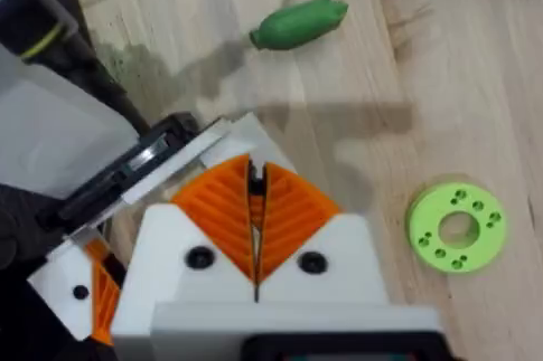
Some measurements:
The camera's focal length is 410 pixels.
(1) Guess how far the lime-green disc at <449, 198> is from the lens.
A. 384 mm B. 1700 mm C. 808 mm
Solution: A. 384 mm
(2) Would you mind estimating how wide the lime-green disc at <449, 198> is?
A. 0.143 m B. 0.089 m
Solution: B. 0.089 m
